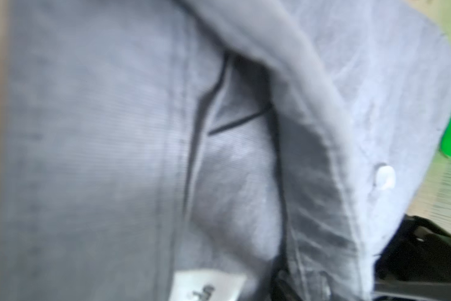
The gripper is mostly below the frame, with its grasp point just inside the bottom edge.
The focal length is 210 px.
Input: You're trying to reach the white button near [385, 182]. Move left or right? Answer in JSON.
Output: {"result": "right"}
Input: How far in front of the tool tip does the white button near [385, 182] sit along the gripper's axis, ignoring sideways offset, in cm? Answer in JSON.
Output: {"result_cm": 5.1}
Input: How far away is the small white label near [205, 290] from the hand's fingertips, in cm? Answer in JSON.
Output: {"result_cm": 1.3}
